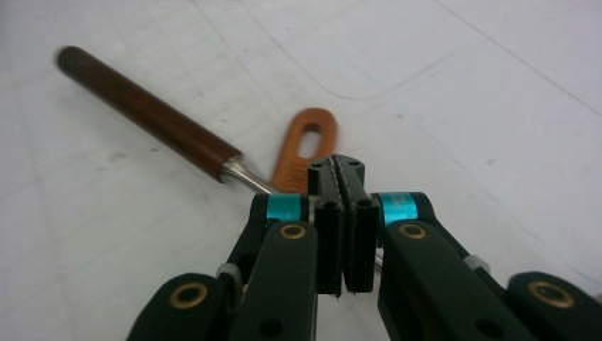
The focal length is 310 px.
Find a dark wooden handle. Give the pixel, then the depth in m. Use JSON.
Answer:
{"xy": [142, 110], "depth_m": 0.153}

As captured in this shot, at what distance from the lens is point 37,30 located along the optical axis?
217 mm

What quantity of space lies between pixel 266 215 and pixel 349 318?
0.068 metres

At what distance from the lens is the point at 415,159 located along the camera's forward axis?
5.78 inches

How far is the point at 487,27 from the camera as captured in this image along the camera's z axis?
18.1 cm

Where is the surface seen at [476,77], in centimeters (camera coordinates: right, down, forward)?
(9.4, -5.0, 16.5)

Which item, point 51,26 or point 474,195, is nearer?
point 474,195

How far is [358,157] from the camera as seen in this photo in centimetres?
15.0

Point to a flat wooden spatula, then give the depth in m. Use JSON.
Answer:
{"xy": [305, 145], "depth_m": 0.154}

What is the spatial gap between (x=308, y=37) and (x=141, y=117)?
0.107m

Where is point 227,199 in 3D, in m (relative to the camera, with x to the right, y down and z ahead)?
(-0.035, 0.014, 0.146)

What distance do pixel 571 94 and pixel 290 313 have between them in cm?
18.6

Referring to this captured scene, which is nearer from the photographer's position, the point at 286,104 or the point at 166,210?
the point at 166,210

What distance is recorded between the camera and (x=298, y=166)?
0.141 metres

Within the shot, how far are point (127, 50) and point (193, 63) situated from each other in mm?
51

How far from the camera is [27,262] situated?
0.461 ft

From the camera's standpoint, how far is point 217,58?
0.618ft

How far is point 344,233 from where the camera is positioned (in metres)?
0.077
